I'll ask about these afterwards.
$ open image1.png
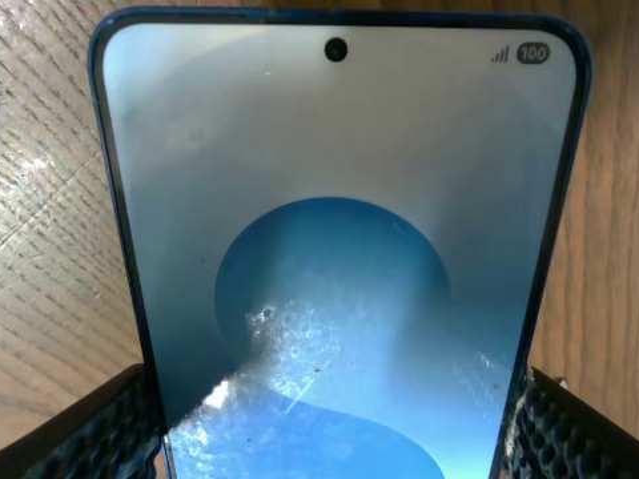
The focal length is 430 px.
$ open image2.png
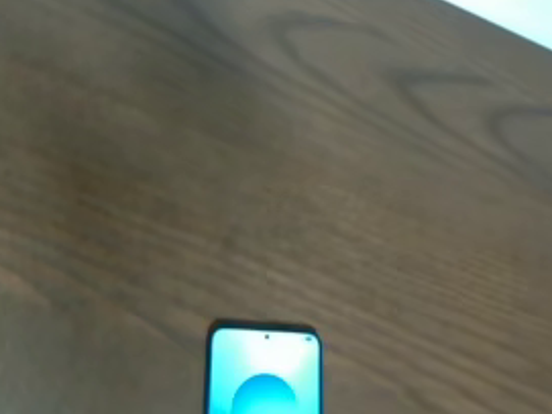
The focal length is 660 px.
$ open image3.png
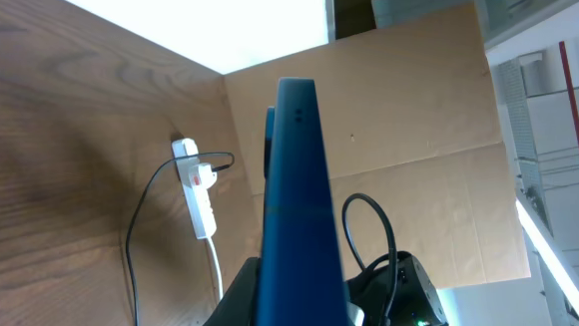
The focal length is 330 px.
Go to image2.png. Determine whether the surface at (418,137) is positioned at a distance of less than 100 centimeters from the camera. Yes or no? Yes
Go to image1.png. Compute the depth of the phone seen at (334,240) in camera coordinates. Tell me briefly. Maybe 7.6 centimeters.
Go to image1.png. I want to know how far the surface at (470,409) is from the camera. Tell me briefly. Maybe 8.7 centimeters.
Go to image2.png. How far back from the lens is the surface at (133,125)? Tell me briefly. It's about 44.4 centimeters away.
